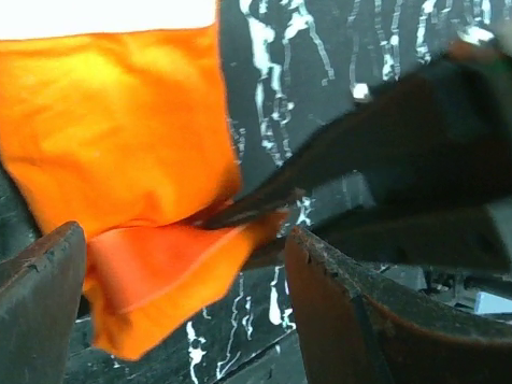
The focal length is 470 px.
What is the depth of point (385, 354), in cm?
7.3
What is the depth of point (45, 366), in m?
0.110
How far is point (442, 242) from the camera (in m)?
0.144
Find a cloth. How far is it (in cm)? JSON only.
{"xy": [98, 121], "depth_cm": 17.0}
